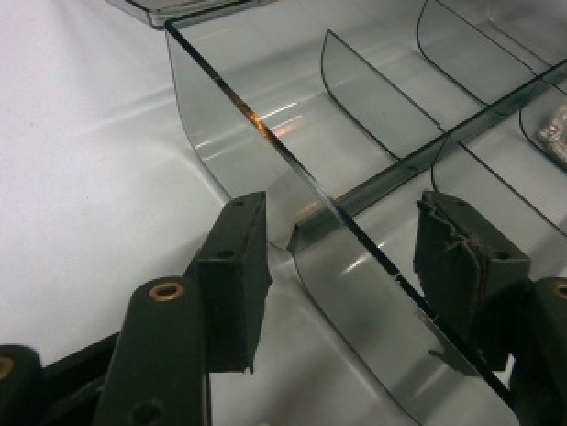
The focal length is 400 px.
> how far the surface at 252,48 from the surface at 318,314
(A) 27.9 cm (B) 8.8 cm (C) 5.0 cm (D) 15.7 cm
B
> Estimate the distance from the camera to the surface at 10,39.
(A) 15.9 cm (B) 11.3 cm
A
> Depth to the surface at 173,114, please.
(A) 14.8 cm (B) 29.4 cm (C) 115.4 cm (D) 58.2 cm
A
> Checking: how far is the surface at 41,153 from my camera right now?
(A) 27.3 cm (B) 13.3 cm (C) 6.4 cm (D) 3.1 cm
B
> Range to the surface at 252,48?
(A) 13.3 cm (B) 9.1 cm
A
